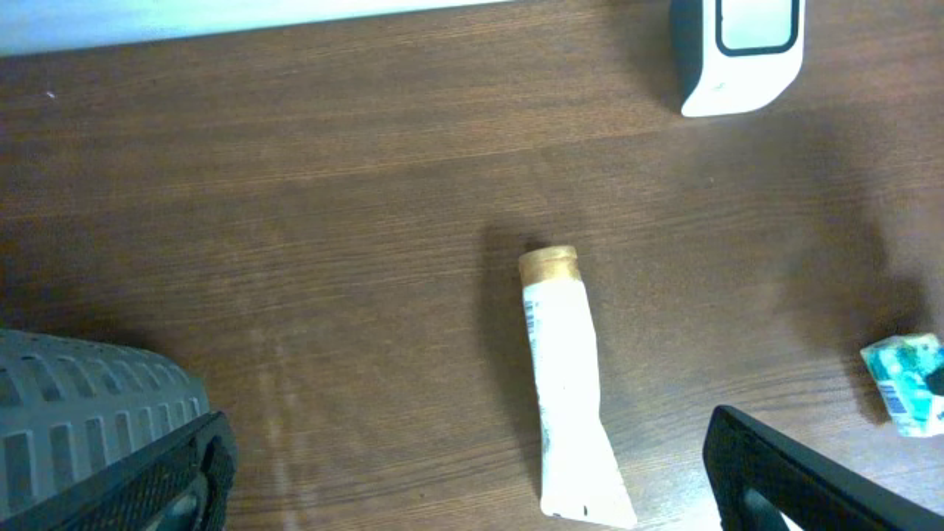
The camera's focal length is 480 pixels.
Find the left/right offset of the tan cap seen at <550, 264> relative to the tips of the gripper. (in cm) Just the number. Positive means right.

6.1

Is the separation between the white scanner seen at <738, 53> and the tool tip below 90 cm? Yes or no?

Yes.

Given the gripper's current pointing direction, how far ahead of the fingertips is the tan cap seen at <550, 264>? (in cm) Just the number.

27.3

